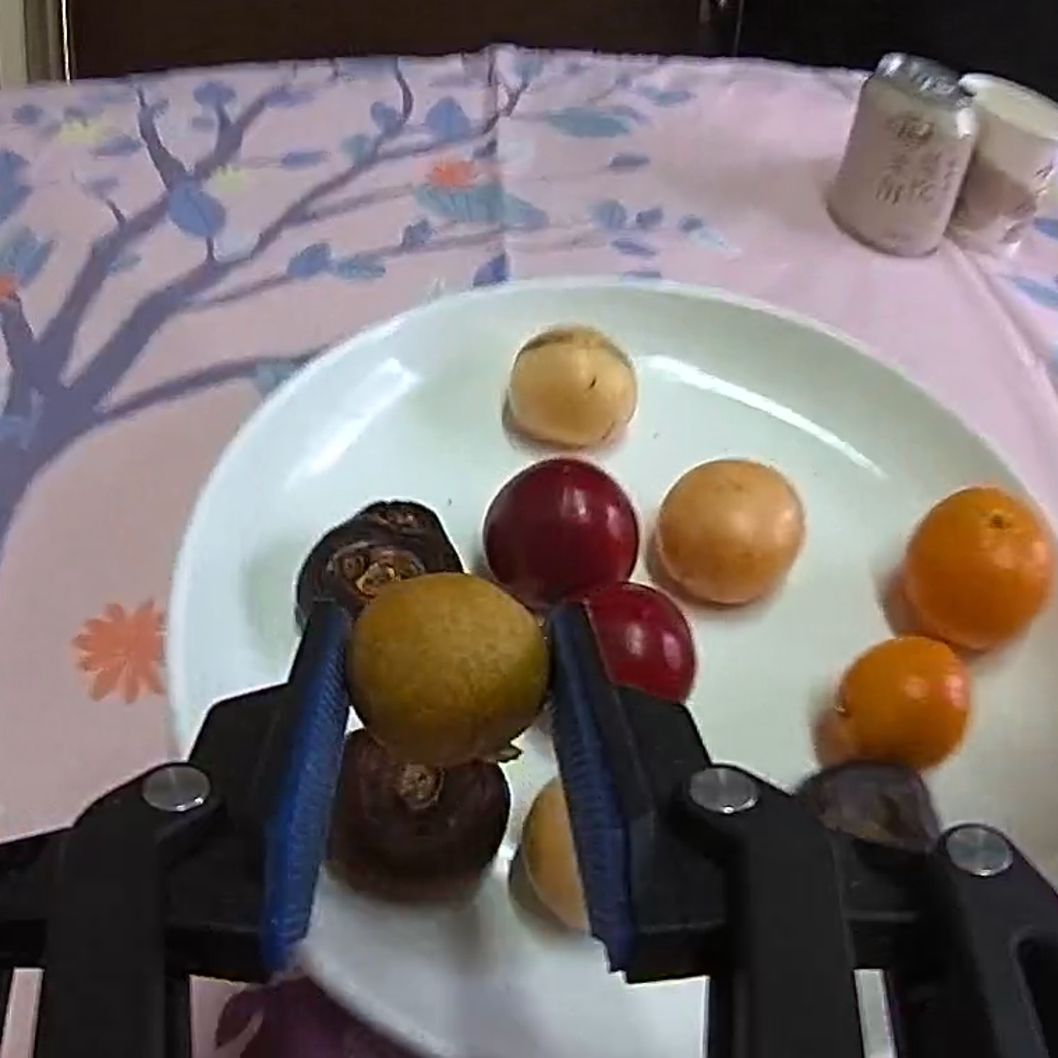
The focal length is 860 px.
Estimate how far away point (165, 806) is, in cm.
7.4
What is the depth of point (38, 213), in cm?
38.4
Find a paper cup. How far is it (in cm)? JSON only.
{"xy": [1026, 131], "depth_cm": 34.6}
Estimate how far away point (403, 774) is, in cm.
17.3
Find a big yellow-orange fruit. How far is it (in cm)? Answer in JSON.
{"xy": [980, 554], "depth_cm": 19.9}
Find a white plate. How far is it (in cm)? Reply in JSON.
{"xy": [399, 414], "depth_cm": 26.7}
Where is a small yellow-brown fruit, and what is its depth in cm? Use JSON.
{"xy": [569, 396], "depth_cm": 25.8}
